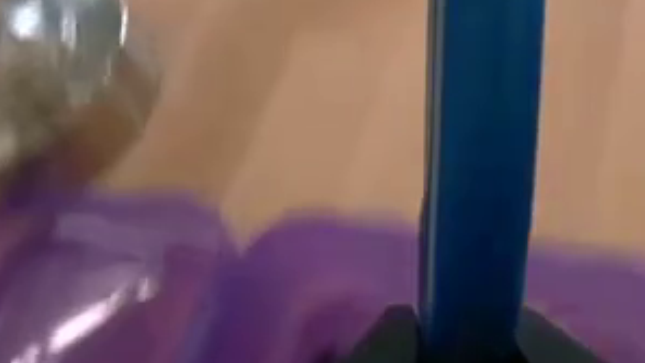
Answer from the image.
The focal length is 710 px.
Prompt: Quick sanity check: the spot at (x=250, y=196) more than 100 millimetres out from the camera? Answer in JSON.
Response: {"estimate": true}

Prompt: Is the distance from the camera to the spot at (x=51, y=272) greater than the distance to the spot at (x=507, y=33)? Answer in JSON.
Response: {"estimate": true}

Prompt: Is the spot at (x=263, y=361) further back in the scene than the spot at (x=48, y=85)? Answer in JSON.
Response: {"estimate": false}

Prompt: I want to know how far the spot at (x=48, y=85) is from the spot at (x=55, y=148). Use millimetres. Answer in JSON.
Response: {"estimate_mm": 29}

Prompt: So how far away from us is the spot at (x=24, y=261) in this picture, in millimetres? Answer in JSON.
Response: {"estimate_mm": 302}

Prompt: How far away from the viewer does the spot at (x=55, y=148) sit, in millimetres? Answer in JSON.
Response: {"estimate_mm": 302}

